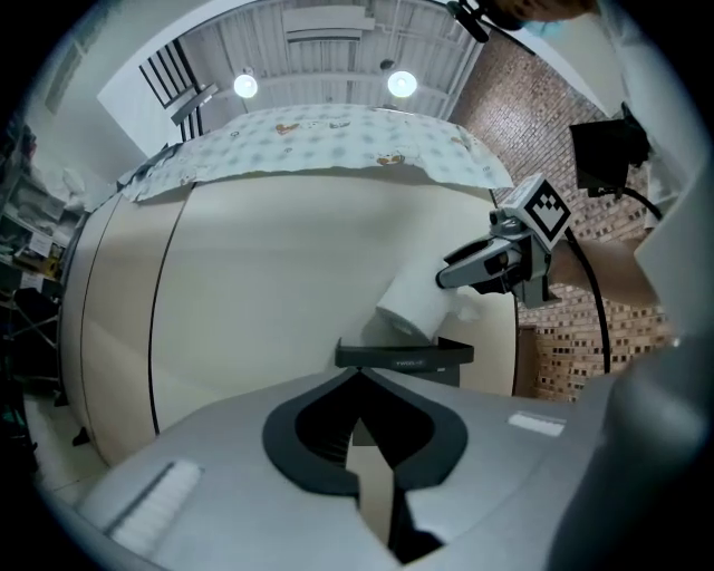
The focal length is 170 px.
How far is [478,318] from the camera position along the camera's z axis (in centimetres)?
29.6

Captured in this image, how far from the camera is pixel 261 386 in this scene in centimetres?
25.3

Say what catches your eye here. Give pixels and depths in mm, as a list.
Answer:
- roll [412,305]: 214 mm

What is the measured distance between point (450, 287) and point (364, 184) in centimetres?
29.9

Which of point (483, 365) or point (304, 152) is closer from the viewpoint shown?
point (483, 365)

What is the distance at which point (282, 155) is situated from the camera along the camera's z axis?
0.359m

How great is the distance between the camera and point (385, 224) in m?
0.334

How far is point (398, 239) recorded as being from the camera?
1.076 feet

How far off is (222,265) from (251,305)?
0.118 metres

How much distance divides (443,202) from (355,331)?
1.186ft

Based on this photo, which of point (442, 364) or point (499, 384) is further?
point (499, 384)

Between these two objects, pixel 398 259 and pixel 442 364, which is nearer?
pixel 442 364

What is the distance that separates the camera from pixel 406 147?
1.134 ft

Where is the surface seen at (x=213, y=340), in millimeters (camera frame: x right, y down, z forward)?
(-284, 114, 267)

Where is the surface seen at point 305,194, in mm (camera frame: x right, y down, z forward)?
(-115, -203, 346)

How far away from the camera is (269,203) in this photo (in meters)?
0.339

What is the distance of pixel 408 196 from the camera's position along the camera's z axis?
356 mm

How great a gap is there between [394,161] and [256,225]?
342 millimetres
